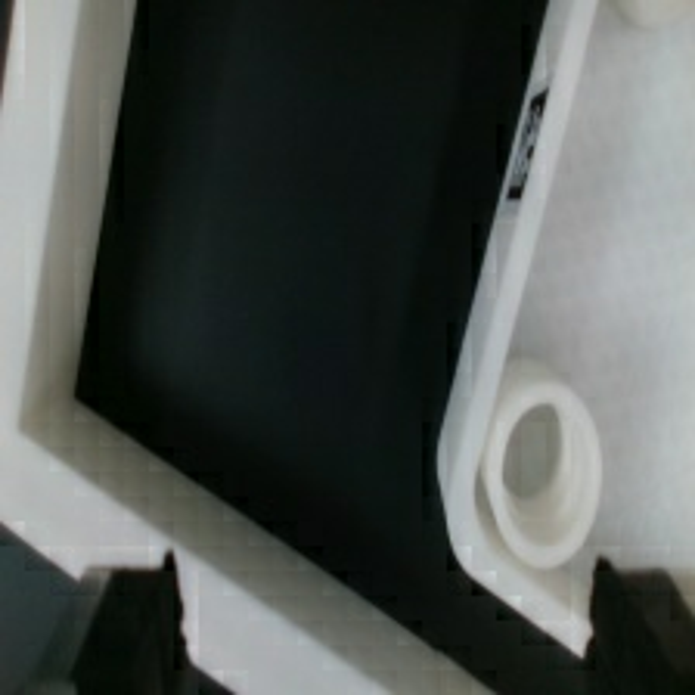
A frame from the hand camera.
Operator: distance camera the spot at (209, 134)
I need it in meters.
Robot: 0.184
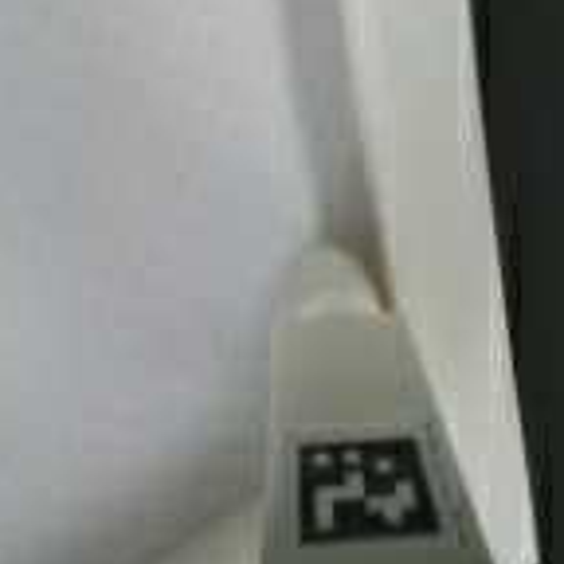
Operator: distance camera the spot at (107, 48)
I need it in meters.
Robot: 0.165
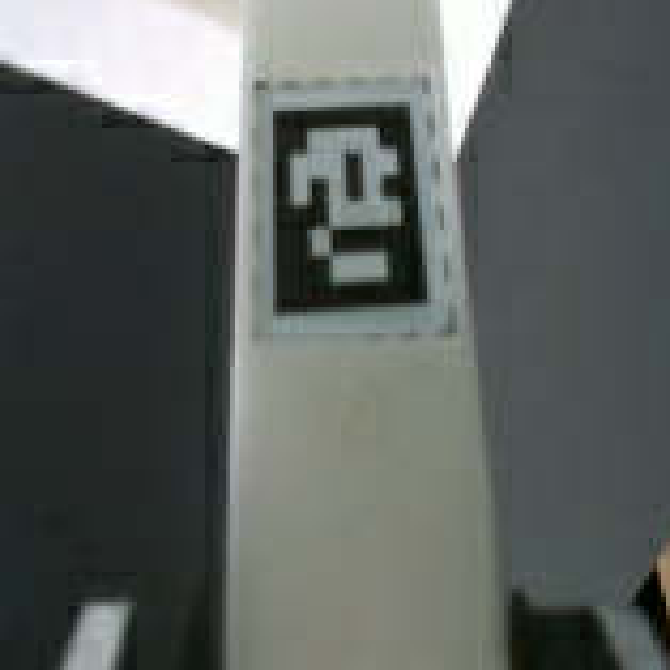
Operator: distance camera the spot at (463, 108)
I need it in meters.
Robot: 0.171
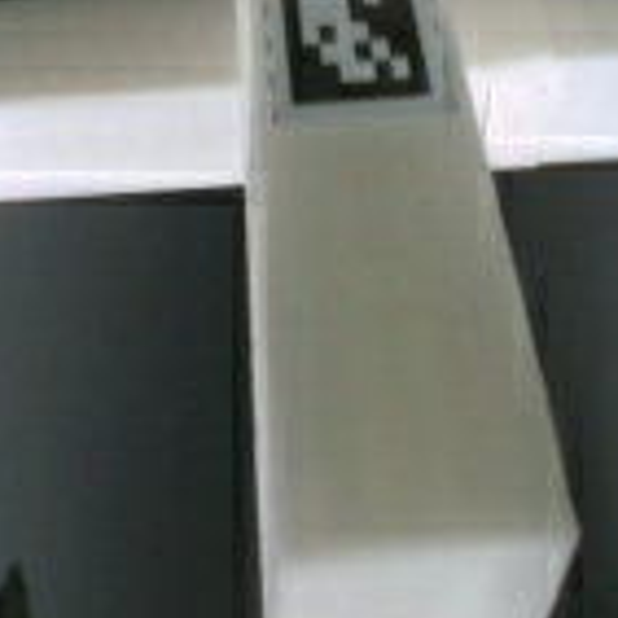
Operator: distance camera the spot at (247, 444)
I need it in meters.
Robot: 0.300
